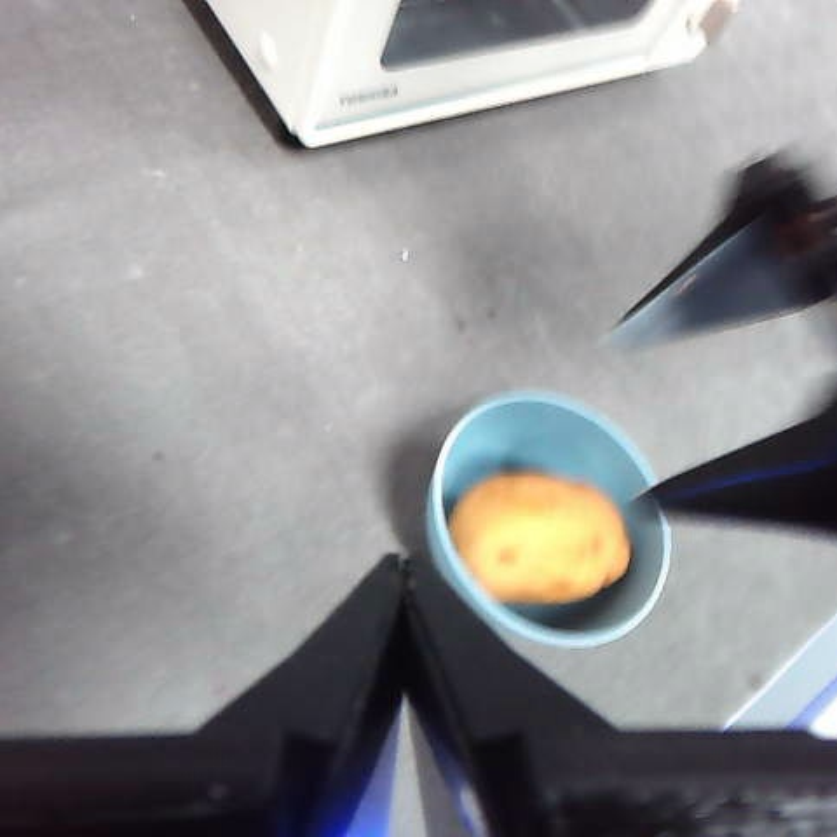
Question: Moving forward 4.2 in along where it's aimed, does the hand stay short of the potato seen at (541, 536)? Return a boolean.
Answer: true

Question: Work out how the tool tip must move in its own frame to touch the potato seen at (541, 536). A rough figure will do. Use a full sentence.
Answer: It's 6 cm to the right, 10 cm down and 21 cm forward in the gripper's frame.

